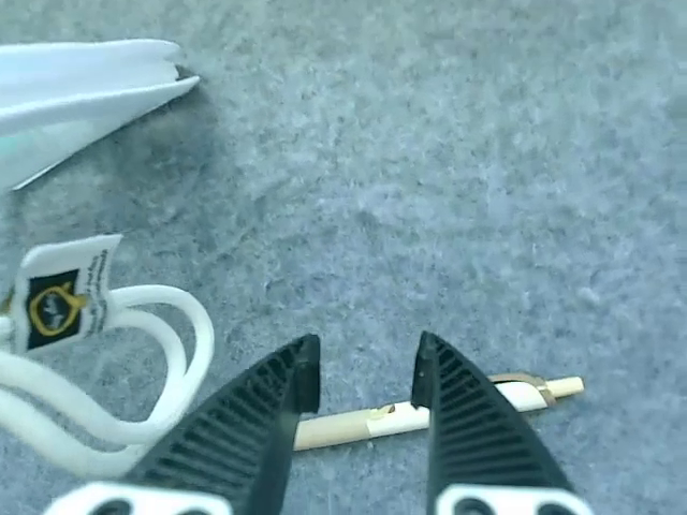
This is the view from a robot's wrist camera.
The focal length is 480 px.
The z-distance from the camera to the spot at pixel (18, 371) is 101 millimetres.
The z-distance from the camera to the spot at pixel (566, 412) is 171 millimetres.
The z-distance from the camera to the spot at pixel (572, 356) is 172 millimetres.
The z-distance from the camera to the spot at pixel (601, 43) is 178 millimetres.
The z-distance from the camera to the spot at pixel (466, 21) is 193 millimetres.
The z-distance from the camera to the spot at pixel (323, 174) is 204 millimetres.
